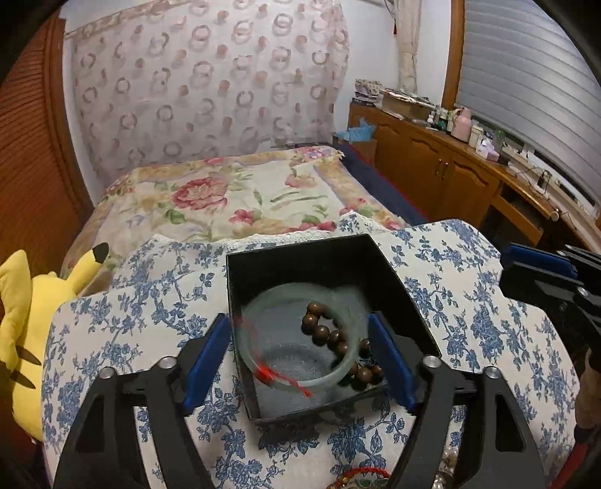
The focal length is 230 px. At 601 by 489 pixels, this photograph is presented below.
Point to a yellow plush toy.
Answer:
(22, 327)

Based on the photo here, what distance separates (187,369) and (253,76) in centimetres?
198.3

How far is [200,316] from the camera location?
20.0cm

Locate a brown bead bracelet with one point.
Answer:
[330,340]

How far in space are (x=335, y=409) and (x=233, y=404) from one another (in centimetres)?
7.9

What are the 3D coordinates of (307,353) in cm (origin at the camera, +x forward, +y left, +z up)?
(18.0, -0.6, -8.1)

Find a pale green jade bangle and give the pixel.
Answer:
[296,380]

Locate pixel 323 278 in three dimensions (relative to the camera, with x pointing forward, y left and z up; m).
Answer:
(0.222, -0.023, -0.022)

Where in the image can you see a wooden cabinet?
(450, 180)

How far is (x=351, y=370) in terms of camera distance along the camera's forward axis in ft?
0.527

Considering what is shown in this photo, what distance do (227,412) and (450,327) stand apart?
0.226 meters

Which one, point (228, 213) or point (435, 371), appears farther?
point (228, 213)

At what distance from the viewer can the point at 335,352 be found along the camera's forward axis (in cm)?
18.0

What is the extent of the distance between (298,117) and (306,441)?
2.088m

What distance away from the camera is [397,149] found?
1.462m

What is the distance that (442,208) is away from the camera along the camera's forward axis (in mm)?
1242

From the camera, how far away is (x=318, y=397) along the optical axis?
0.494 ft

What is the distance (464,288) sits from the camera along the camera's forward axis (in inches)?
9.27

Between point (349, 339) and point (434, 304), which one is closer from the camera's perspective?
point (349, 339)

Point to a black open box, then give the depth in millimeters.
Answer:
(323, 259), 208 millimeters

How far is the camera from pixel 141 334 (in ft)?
0.583

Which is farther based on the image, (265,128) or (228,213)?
(265,128)
